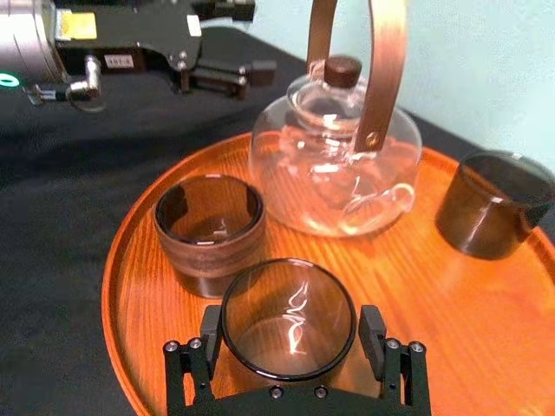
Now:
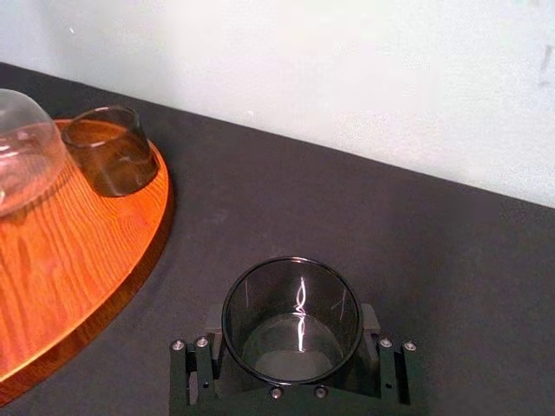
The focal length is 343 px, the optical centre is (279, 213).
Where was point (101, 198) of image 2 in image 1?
[454, 250]
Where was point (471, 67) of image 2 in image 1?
out of view
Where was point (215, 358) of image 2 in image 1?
on the gripper
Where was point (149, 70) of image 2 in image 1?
[475, 101]
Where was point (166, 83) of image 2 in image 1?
[490, 121]
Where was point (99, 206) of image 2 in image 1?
[458, 262]
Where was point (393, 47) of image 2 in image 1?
out of view
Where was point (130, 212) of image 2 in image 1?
[505, 287]
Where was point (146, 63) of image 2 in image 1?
[475, 93]
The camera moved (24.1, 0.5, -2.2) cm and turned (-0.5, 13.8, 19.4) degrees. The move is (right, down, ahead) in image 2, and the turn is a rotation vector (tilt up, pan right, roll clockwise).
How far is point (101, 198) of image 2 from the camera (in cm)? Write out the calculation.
Match in image 1: (454, 250)
Lens distortion: small
Without the rotation = (454, 250) rotated by (0.5, -13.8, -19.4) degrees = (363, 202)
Parallax in x = 363 - 101 = 262 px
Pixels from centre = 363 - 279 = 84 px
Depth = (focal length * move right - pixels from centre * move ahead) / parallax = (343 * 24.1 - 84 * (-2.2)) / 262 = (8266.3 - (-184.8)) / 262 = 8451.1 / 262 = 32.3 cm
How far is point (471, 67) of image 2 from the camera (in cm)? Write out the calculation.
Match in image 1: out of view, so can't triangulate
Estimated depth: about 25.7 cm
